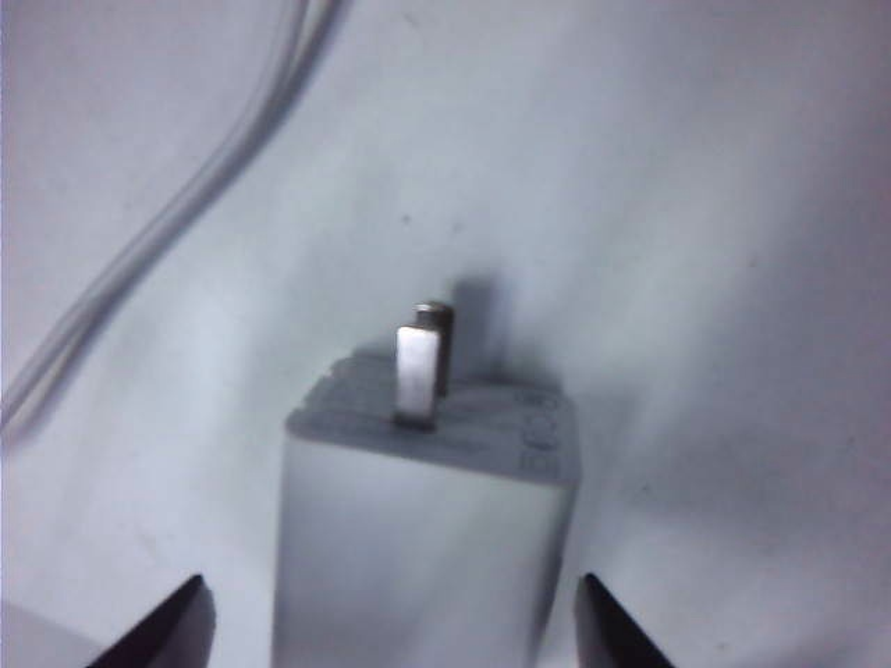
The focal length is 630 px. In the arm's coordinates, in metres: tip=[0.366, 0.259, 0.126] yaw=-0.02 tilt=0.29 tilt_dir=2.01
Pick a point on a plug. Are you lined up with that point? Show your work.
Plug: pixel (428, 486)
Going straight down, the gripper lands at: (394, 578)
Offset right in the picture ≈ 0.007 m
Offset up in the picture ≈ 0.019 m
Picture right, in the arm's axes = (cos(yaw), sin(yaw)) = (cos(-0.02), sin(-0.02)) = (1.000, -0.020)
Picture up, in the arm's axes = (-sin(yaw), cos(yaw)) = (0.020, 1.000)
Move = offset right * picture right + offset up * picture up = 0.007 * (1.000, -0.020) + 0.019 * (0.020, 1.000) = (0.007, 0.019) m
Target = tip + move = (0.366, 0.259) + (0.007, 0.019) = (0.373, 0.278) m
Distance to move = sqrt(0.007^2 + 0.019^2) = 0.02025 m
Lined up (within 0.02 m)? 0.02025 >= 0.02, so no
